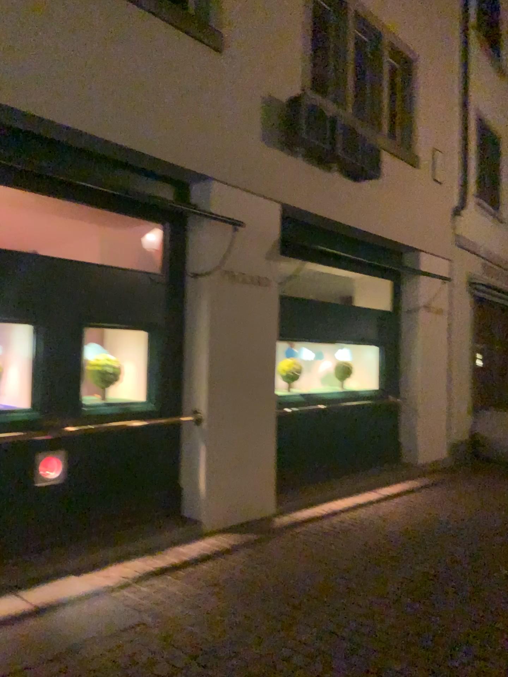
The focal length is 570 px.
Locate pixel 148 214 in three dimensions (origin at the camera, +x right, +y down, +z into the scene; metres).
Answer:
(-0.87, -0.97, 4.69)

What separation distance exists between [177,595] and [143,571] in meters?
0.43

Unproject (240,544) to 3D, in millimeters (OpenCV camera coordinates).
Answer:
(-100, 1756, 4645)

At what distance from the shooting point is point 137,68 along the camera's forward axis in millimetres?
4398

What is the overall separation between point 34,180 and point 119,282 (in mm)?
1039

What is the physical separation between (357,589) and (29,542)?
232cm

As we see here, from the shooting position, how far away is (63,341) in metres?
4.28

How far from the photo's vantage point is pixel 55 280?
4223mm

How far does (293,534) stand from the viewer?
195 inches

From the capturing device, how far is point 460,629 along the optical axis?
341 centimetres

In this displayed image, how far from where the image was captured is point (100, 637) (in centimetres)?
305

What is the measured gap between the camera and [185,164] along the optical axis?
4730 mm

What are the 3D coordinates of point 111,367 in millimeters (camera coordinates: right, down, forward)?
(-1183, 304, 4715)

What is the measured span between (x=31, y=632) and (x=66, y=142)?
123 inches

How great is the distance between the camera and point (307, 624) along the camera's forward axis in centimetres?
338

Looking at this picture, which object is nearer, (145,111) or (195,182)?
(145,111)

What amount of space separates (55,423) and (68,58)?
261 centimetres

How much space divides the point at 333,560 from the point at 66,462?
2.20 meters

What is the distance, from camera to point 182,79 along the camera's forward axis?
476 cm
